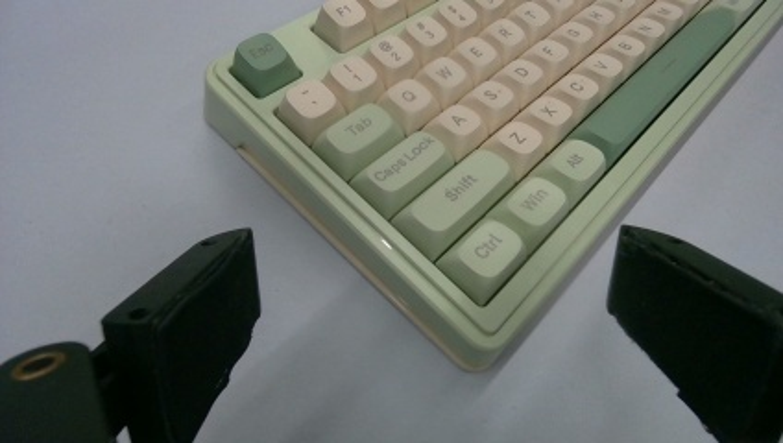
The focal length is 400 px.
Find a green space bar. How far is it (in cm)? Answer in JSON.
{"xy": [623, 115], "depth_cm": 14.6}
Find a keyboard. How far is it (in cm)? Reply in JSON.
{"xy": [460, 126], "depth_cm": 13.6}
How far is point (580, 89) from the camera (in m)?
0.149
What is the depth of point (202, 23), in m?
0.209
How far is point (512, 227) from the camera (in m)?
0.119
